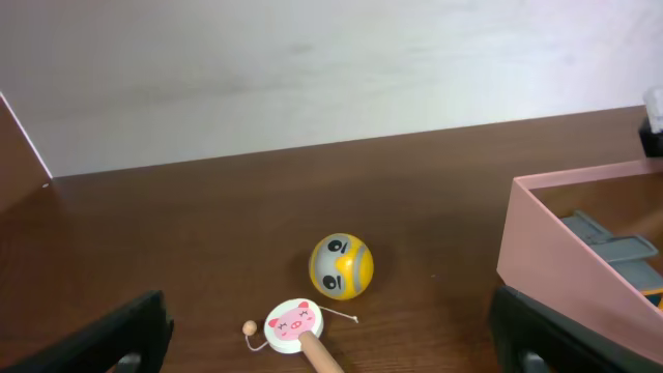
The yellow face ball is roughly 0.056 m across.
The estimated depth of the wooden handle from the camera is 0.259 m.
